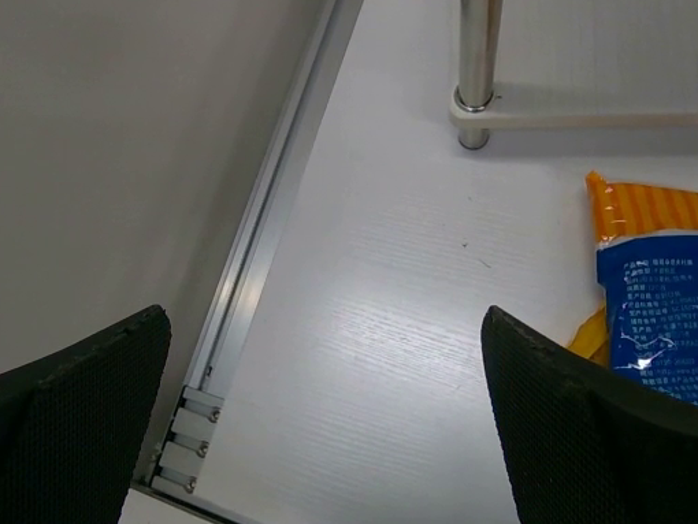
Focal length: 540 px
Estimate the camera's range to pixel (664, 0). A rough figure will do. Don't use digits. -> Forty centimetres
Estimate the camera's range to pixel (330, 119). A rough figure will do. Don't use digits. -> Fifty centimetres
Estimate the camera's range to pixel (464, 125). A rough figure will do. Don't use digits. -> Forty-one centimetres
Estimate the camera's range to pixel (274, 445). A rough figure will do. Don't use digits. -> Forty-three centimetres
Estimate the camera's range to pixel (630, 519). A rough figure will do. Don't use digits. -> Seven centimetres
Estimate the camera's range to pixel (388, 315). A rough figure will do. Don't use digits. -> Forty-four centimetres
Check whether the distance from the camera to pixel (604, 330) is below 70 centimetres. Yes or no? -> Yes
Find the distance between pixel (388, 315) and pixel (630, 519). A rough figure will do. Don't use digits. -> Thirty-seven centimetres
